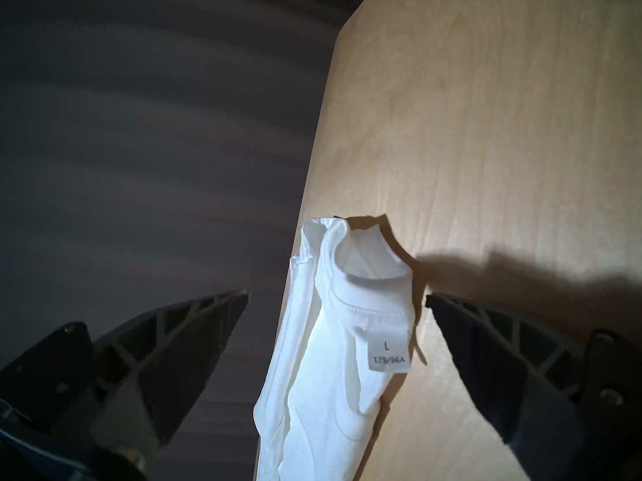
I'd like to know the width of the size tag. 2.1 cm
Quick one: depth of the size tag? 14.1 cm
